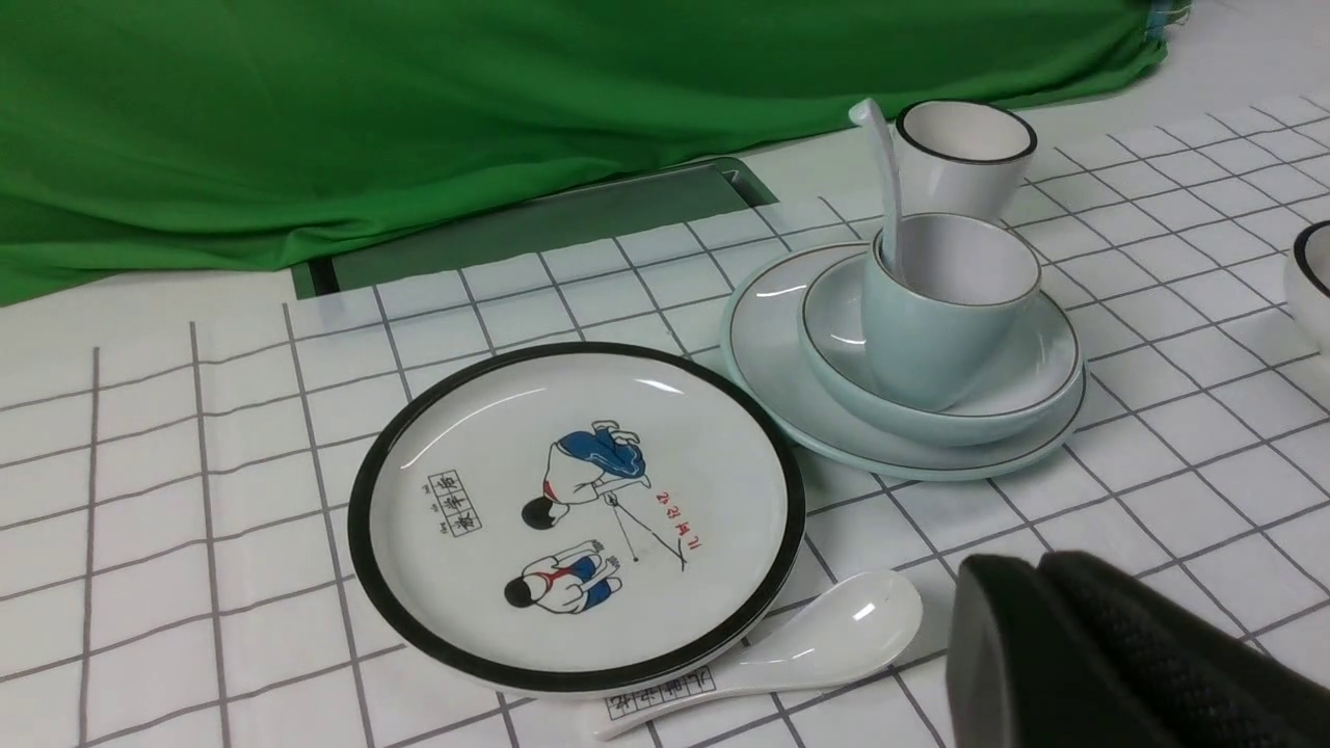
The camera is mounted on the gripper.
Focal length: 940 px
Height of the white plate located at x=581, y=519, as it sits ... 0.9 inches
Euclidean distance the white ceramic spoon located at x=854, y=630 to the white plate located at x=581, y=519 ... 4.8 inches
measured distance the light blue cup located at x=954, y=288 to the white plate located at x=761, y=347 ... 3.9 inches
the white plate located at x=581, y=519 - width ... 7.2 inches
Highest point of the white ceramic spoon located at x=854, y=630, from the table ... 1.1 inches
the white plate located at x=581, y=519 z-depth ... 15.8 inches
